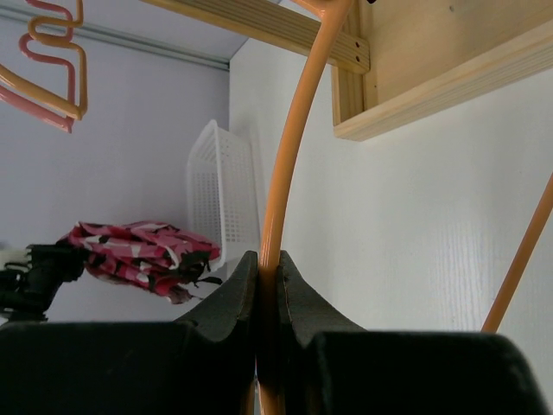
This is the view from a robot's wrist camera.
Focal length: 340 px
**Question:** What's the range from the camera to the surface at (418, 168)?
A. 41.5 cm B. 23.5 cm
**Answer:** A

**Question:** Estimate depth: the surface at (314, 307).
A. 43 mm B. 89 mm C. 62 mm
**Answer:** B

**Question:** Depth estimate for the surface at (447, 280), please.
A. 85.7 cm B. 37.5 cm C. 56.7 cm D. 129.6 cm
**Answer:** B

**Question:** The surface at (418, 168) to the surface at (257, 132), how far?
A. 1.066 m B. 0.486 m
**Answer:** B

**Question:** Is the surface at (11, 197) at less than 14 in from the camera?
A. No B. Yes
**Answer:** A

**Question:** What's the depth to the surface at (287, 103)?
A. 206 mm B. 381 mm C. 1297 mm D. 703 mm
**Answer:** D

